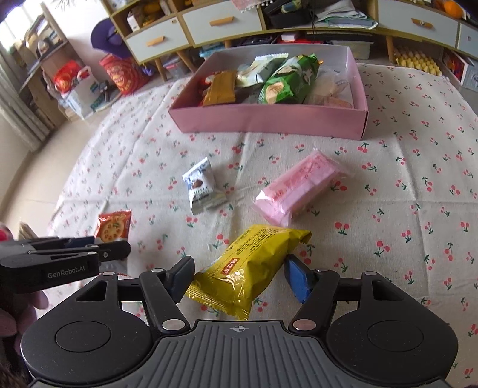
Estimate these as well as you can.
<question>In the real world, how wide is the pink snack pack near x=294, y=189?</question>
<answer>Approximately 35mm</answer>
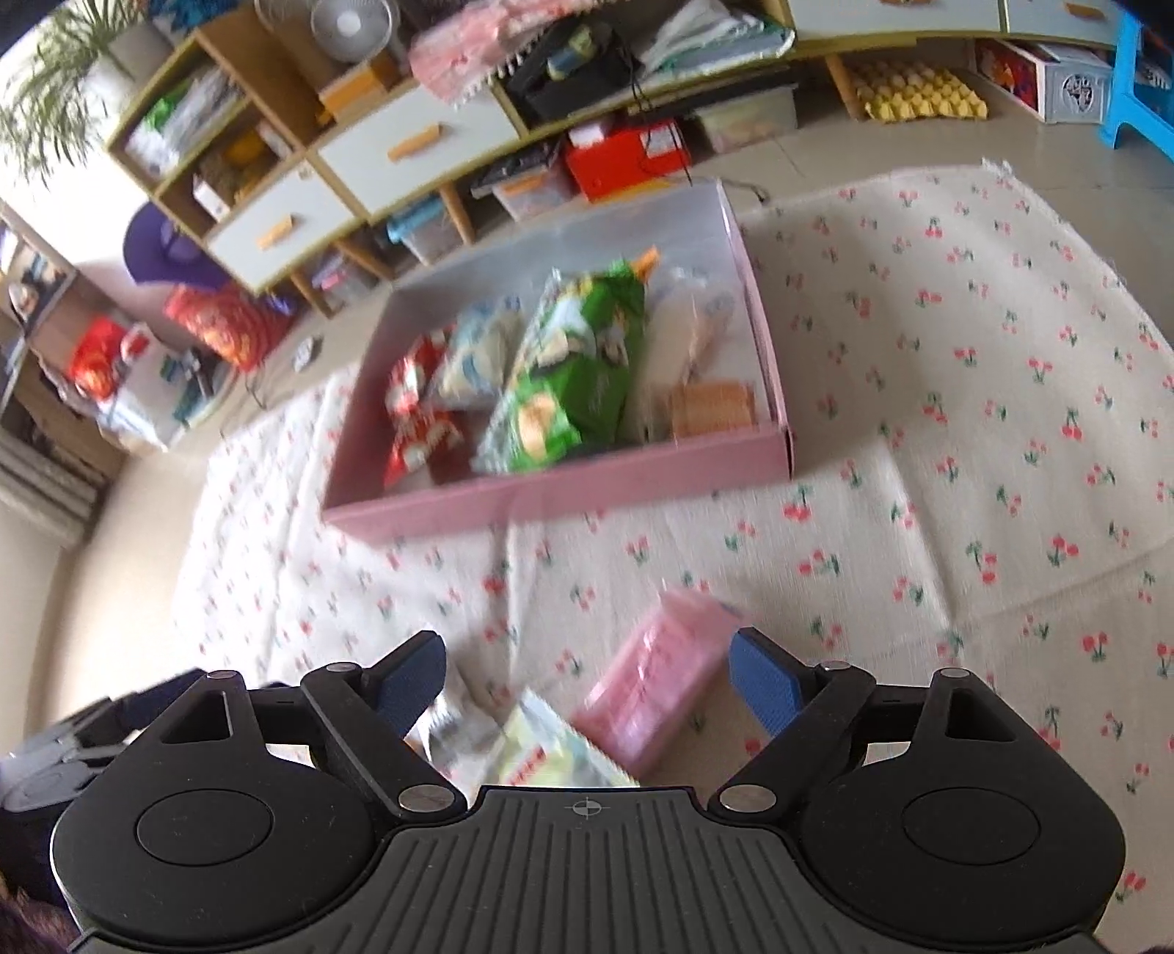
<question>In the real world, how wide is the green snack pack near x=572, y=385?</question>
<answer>Approximately 53mm</answer>
